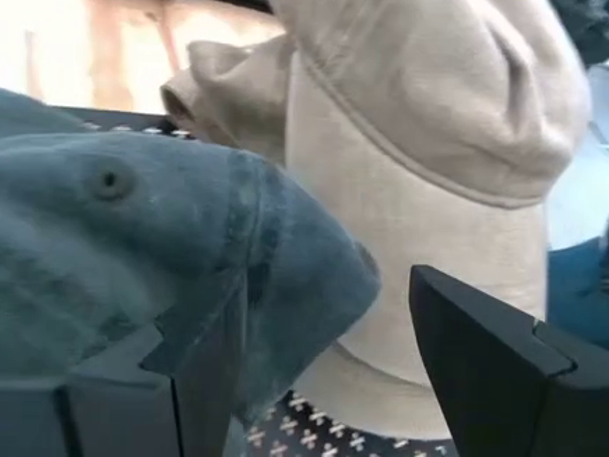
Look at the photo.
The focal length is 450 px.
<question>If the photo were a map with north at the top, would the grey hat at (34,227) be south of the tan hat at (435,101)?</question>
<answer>yes</answer>
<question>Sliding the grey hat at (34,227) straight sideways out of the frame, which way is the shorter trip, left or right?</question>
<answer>left</answer>
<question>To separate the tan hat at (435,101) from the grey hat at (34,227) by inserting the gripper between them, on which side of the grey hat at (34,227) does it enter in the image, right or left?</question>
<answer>right</answer>
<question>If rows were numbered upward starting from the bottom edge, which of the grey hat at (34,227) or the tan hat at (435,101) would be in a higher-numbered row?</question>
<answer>the tan hat</answer>
